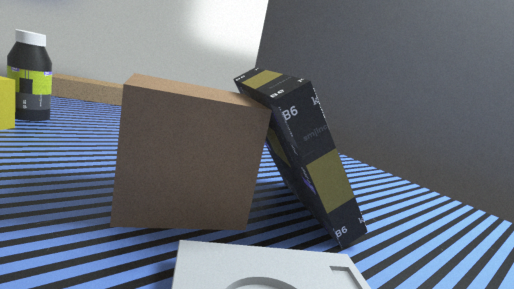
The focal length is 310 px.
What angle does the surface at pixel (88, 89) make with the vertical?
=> 0 degrees.
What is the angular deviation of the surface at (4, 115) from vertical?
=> 0 degrees.
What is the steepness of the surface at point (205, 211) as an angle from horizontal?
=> 90 degrees.
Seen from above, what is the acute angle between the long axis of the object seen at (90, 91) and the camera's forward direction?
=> 67 degrees.
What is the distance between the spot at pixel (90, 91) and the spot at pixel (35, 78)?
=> 0.193 m.
